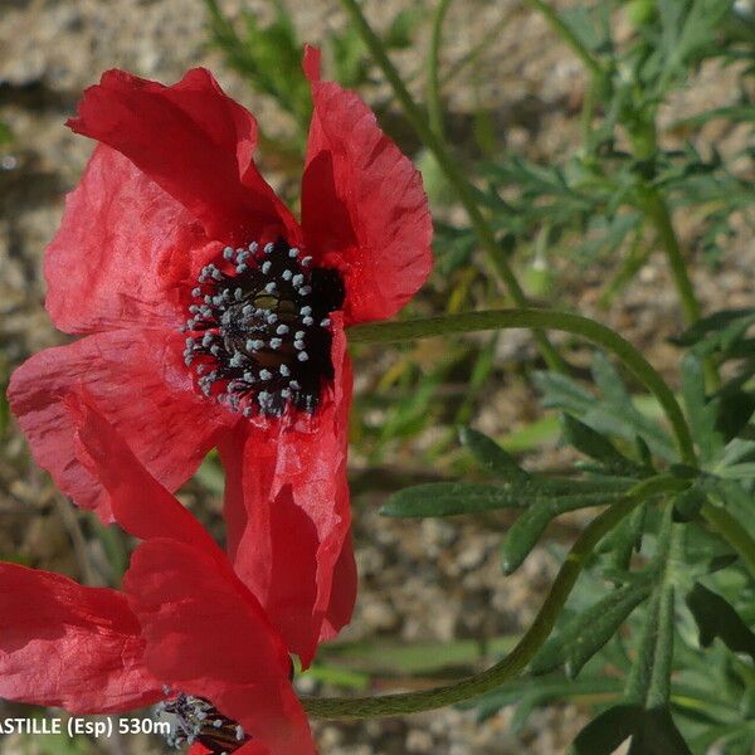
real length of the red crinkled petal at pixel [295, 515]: 2.7 cm
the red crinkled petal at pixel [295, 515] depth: 15.0 cm
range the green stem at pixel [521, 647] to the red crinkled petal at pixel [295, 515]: 2.1 cm
